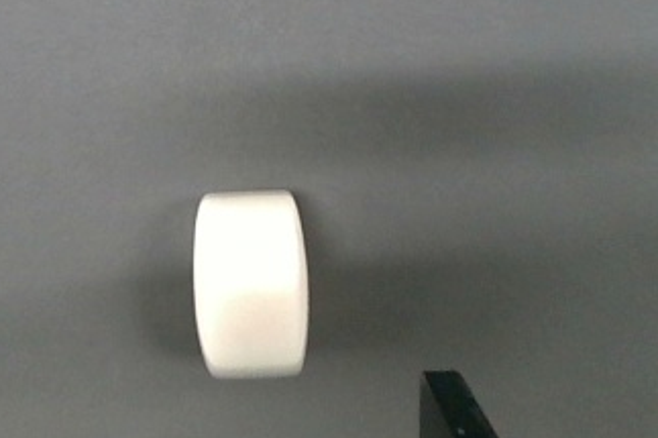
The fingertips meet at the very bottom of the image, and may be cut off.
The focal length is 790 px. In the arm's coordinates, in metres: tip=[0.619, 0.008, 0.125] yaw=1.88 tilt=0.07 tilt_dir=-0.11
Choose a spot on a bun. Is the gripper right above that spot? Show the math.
Bun: pixel (251, 284)
Where the gripper would land: (218, 279)
Gap right in the picture ~ 0.010 m
Gap up in the picture ~ -0.001 m
Picture right, in the arm's axes = (cos(yaw), sin(yaw)) = (cos(1.88), sin(1.88)) = (-0.304, 0.953)
Picture up, in the arm's axes = (-sin(yaw), cos(yaw)) = (-0.953, -0.304)
Move = gap right * picture right + gap up * picture up = 0.010 * (-0.304, 0.953) + (-0.001) * (-0.953, -0.304) = (-0.002, 0.010) m
Target = tip + move = (0.619, 0.008) + (-0.002, 0.010) = (0.617, 0.018) m
Length of the move = sqrt((-0.002)**2 + 0.010**2) = 0.010 m
Lined up (within 0.02 m)? 0.010 < 0.02, so yes
